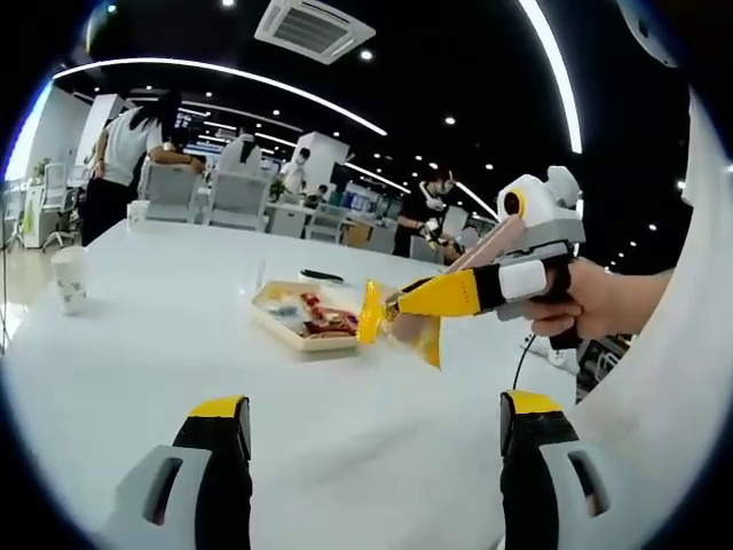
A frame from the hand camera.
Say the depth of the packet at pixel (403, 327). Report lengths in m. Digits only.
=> 0.148
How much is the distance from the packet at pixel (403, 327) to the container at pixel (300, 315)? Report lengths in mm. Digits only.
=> 272
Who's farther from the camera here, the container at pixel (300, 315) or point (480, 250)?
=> container at pixel (300, 315)
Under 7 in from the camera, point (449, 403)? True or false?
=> false
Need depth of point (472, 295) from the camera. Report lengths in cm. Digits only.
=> 13.4
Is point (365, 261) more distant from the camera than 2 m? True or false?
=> false
